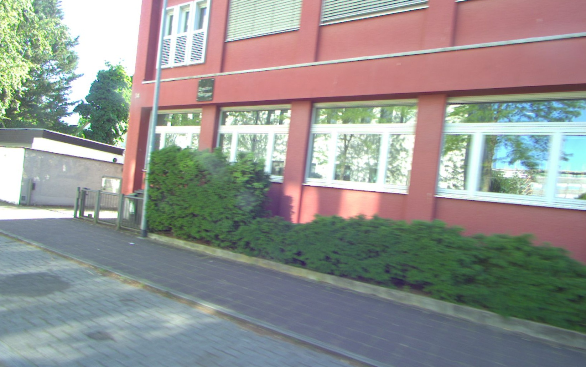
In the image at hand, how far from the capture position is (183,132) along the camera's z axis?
429 inches

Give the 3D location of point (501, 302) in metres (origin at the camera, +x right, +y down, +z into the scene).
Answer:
(2.86, 1.57, 4.79)

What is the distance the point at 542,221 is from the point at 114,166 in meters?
14.8

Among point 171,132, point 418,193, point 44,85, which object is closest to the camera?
point 418,193

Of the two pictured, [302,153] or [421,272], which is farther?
[302,153]

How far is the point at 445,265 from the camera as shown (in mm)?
5200

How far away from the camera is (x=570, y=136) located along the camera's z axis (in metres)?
6.18

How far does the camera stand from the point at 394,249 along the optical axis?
5.54m

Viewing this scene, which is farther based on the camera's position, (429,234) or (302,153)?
(302,153)

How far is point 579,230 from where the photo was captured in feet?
19.3

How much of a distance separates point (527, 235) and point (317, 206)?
411 centimetres

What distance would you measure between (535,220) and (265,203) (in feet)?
16.7

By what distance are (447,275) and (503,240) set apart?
1.01 meters

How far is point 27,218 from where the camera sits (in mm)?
9441

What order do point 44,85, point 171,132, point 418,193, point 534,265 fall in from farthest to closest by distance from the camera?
point 44,85
point 171,132
point 418,193
point 534,265

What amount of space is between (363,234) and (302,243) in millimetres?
1111

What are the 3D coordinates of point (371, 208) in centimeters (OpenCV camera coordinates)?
(170, 53, 764)

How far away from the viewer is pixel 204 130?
33.4ft

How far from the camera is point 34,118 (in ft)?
78.3

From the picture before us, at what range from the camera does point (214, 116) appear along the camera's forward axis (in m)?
10.1

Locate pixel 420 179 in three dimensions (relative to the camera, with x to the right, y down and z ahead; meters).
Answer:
(2.54, -0.08, 7.08)

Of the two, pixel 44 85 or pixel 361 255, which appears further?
pixel 44 85

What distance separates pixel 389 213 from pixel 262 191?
2737 millimetres
